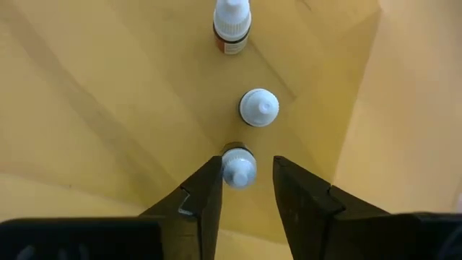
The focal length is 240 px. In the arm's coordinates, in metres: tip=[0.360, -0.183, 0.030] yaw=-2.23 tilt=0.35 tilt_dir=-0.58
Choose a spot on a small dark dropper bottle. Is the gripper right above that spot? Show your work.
Small dark dropper bottle: pixel (237, 166)
Where the gripper would land: (252, 169)
Gap right in the picture ≈ -0.007 m
Gap up in the picture ≈ 0.003 m
Picture right, in the arm's axes = (cos(yaw), sin(yaw)) = (cos(-2.23), sin(-2.23)) = (-0.612, -0.790)
Picture up, in the arm's axes = (-sin(yaw), cos(yaw)) = (0.790, -0.612)
Move = gap right * picture right + gap up * picture up = -0.007 * (-0.612, -0.790) + 0.003 * (0.790, -0.612) = (0.007, 0.004) m
New position = tip + move = (0.360, -0.183) + (0.007, 0.004) = (0.367, -0.179) m
Distance to move = sqrt(0.007^2 + 0.004^2) = 0.008 m
Lined up (within 0.02 m)? 0.008 < 0.02, so yes
